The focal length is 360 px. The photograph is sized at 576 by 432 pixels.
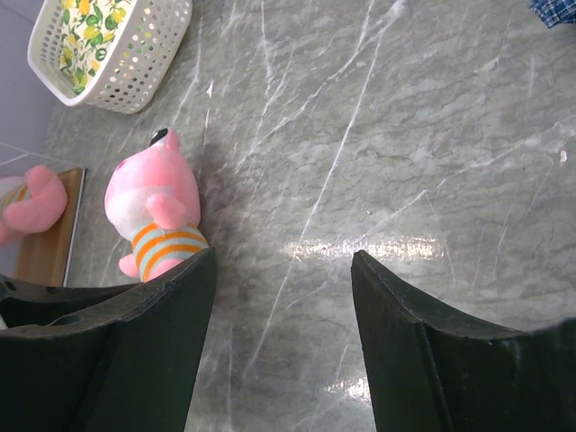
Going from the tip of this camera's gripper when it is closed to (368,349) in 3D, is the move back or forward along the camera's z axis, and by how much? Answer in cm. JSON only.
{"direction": "back", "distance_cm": 3.7}

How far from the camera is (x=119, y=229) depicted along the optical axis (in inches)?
13.21

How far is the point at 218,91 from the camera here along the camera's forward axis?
0.42m

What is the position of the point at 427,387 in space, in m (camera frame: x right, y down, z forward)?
(0.023, 0.030, 0.061)

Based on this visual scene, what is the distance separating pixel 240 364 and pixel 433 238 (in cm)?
20.3

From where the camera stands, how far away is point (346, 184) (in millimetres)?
297

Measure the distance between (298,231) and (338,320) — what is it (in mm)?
84

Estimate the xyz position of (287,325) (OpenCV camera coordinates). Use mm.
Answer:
(-6, 95, 302)

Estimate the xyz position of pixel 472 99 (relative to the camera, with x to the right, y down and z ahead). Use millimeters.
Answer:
(128, -83, 253)

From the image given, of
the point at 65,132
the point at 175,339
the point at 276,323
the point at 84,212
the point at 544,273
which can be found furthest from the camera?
the point at 65,132

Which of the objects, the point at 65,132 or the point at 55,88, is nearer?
the point at 55,88

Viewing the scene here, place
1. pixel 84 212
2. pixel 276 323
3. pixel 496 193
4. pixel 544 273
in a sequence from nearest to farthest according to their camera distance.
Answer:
pixel 544 273, pixel 496 193, pixel 276 323, pixel 84 212

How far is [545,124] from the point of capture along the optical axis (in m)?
0.22

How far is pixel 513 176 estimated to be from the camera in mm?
228

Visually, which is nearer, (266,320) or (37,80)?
(266,320)

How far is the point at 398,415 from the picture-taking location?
0.08 metres

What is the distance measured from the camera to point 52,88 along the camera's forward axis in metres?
0.50

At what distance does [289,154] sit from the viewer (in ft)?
1.12

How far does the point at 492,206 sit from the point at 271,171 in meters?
0.20

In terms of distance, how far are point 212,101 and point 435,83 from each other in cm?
26.1

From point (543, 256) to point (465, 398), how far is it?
199mm

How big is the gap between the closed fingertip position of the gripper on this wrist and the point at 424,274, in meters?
0.14

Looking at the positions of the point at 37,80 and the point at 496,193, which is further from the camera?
the point at 37,80

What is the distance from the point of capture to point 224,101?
413 millimetres

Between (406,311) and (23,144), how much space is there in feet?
2.83

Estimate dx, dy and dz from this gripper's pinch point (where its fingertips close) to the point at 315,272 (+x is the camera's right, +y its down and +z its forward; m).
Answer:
(0.023, 0.030, 0.148)

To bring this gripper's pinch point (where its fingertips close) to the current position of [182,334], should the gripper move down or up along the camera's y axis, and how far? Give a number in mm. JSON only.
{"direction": "down", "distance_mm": 17}
